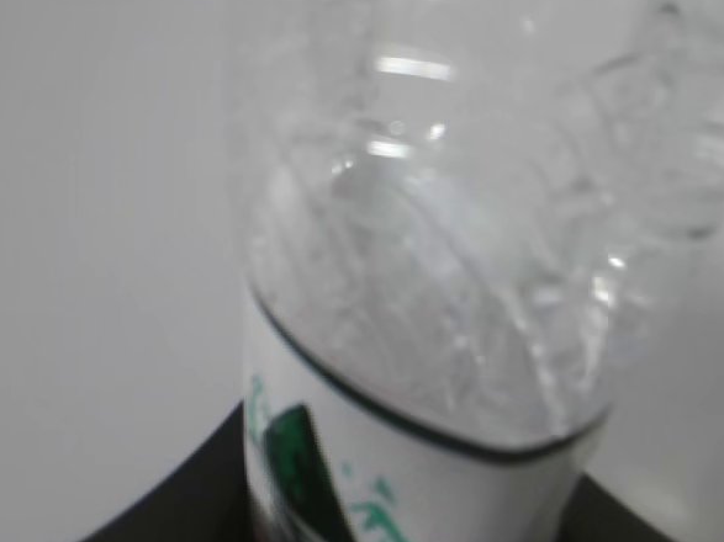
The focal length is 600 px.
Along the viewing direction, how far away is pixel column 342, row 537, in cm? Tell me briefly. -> The camera is separated from pixel column 342, row 537 by 7.3 centimeters.
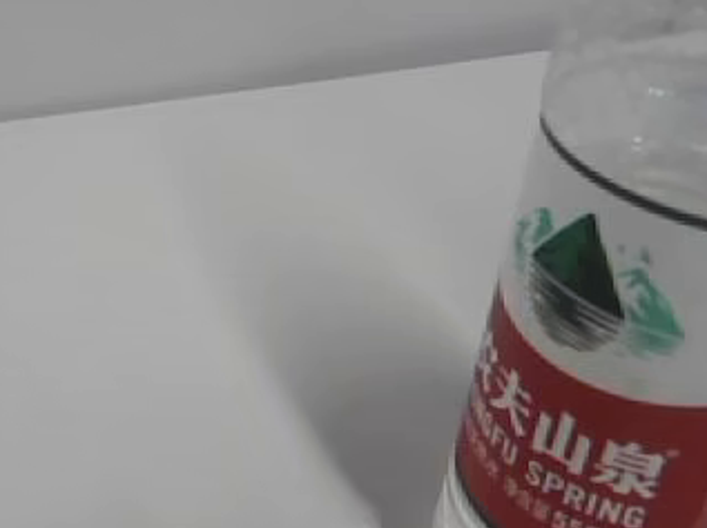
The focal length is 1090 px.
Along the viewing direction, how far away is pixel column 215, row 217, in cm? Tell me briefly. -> The camera is separated from pixel column 215, row 217 by 38.5 centimeters.
